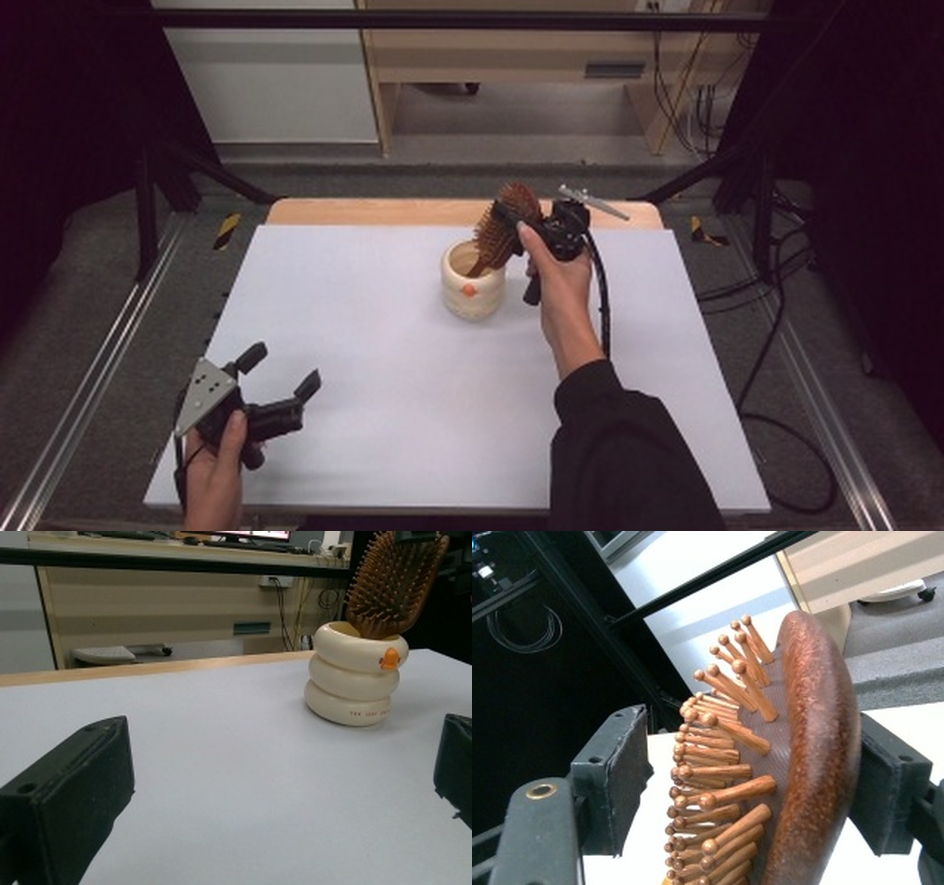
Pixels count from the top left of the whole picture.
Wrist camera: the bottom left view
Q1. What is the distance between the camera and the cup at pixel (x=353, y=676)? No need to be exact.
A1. 13 inches

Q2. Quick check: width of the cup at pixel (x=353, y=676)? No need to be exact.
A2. 4 inches

